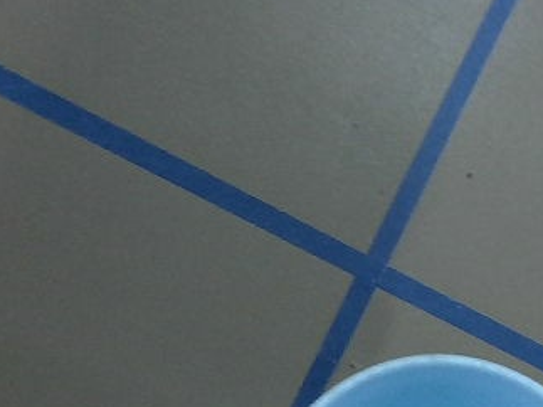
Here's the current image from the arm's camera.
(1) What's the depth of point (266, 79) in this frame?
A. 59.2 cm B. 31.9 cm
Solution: B
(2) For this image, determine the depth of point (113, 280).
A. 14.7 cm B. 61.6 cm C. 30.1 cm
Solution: C
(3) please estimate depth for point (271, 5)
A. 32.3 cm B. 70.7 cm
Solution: A
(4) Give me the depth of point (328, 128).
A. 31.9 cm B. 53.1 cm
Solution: A
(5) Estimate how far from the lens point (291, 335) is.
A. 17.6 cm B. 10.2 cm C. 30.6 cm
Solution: C
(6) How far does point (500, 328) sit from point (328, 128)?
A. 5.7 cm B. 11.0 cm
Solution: B
